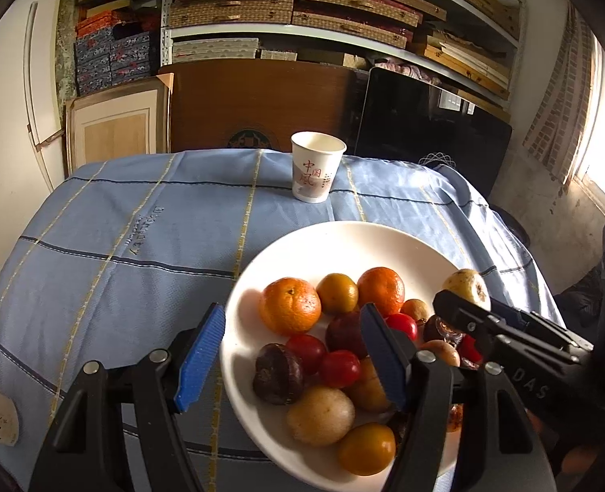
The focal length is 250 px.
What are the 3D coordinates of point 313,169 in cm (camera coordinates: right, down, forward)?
(1.4, -9.7, 30.7)

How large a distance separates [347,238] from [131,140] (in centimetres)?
114.5

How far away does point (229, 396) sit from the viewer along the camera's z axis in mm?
129

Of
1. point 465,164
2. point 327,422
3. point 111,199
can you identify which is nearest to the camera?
point 327,422

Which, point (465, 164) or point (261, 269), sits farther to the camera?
point (465, 164)

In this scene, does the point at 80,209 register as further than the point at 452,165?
No

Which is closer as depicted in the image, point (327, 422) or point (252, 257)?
point (327, 422)

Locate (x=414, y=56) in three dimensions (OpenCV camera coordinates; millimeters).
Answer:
(563, -921, 850)

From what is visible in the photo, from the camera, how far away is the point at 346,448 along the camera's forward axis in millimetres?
113

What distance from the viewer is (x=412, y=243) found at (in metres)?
0.263

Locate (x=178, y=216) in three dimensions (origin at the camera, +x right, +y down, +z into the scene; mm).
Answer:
(-160, -38, 288)

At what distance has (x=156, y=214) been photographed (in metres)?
0.286

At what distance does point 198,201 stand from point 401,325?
28.9cm

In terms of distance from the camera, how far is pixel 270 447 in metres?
0.111

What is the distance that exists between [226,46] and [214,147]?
19.98 inches

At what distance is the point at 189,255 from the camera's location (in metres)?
0.247

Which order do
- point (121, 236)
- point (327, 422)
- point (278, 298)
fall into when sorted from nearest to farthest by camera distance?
point (327, 422) < point (278, 298) < point (121, 236)

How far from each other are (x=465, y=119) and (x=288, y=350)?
1.377m

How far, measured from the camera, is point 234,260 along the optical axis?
254mm

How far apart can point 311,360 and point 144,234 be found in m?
0.241

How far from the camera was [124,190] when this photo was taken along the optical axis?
0.311 meters

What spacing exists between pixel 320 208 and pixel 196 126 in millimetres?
967

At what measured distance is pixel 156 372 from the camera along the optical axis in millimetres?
62
